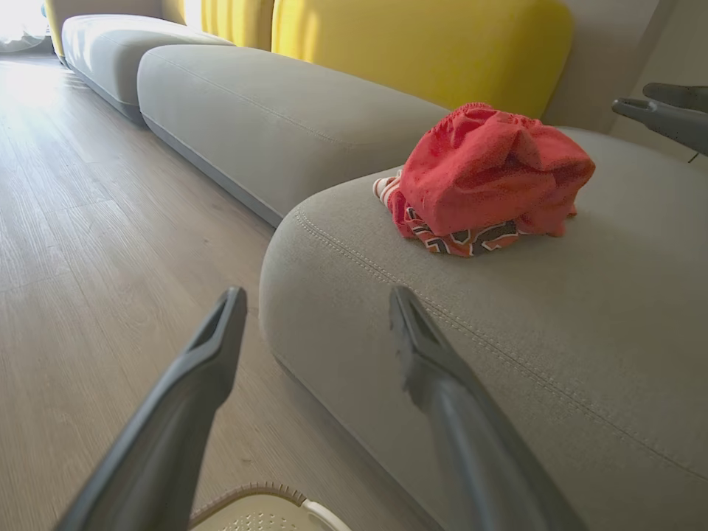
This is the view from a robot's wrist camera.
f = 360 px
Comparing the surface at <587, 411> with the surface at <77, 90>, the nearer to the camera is the surface at <587, 411>.
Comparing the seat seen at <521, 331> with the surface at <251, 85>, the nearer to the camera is the seat seen at <521, 331>.
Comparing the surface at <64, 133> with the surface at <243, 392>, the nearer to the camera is the surface at <243, 392>.
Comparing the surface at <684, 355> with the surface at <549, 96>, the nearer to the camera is the surface at <684, 355>.
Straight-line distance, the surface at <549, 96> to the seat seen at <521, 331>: 1.139 meters.
